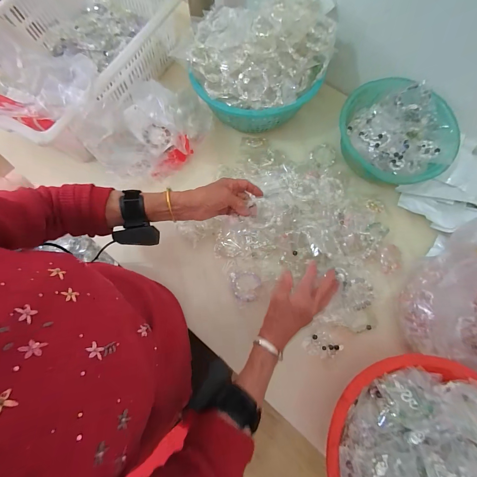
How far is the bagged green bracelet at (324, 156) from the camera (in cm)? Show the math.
Edges: (308, 157), (336, 157)
Real size: about 6.7 cm
Apparent size = 336 - 308 = 28 px
Focal length: about 230 px
Depth = focal length * real size / apparent size = 230 * 6.7 / 28 = 55.0 cm
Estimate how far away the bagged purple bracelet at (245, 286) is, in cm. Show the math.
Edges: (231, 285), (261, 285)
Real size: about 6.1 cm
Apparent size = 261 - 231 = 30 px
Depth = focal length * real size / apparent size = 230 * 6.1 / 30 = 46.8 cm
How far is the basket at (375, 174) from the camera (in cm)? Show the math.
Edges: (339, 133), (460, 133)
Real size: about 26.5 cm
Apparent size = 460 - 339 = 121 px
Depth = focal length * real size / apparent size = 230 * 26.5 / 121 = 50.4 cm
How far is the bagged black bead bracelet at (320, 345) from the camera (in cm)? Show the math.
Edges: (302, 345), (343, 345)
Real size: about 7.9 cm
Apparent size = 343 - 302 = 41 px
Depth = focal length * real size / apparent size = 230 * 7.9 / 41 = 44.3 cm
